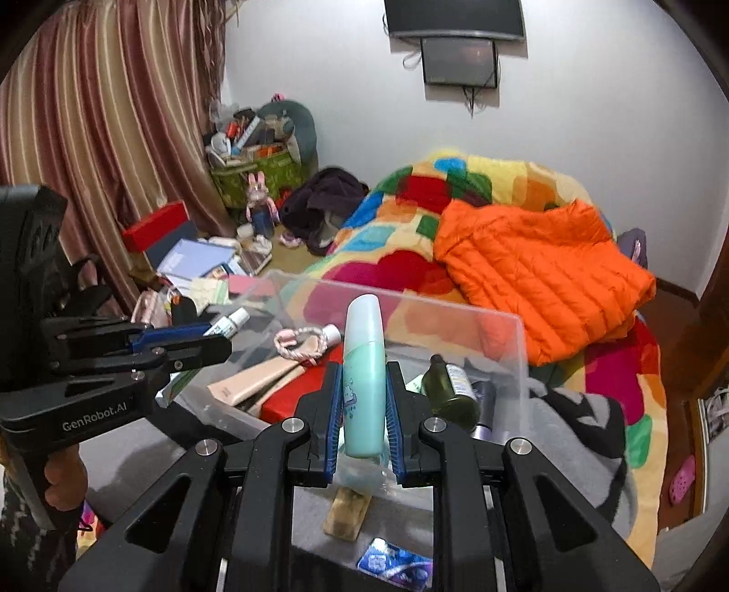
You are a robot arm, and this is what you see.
Q1. How far away does pixel (492, 265) sit from the point where this was shot? Use meters.
A1. 0.470

Q2. distance camera pixel (133, 252)
Use meters.
A2. 0.857

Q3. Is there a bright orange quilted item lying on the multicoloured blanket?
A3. Yes, a bright orange quilted item is lying on the multicoloured blanket.

Q4. Which is further into the scene, the mint-green bottle seen at (363, 378) or pixel (289, 188)?
A4. pixel (289, 188)

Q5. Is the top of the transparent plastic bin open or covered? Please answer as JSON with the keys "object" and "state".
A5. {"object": "transparent plastic bin", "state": "open"}

Q6. Please give distance of pixel (294, 321) from the mint-green bottle seen at (363, 378). Use meters.
A6. 0.232

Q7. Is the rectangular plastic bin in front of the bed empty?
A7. No, the bin contains several items.

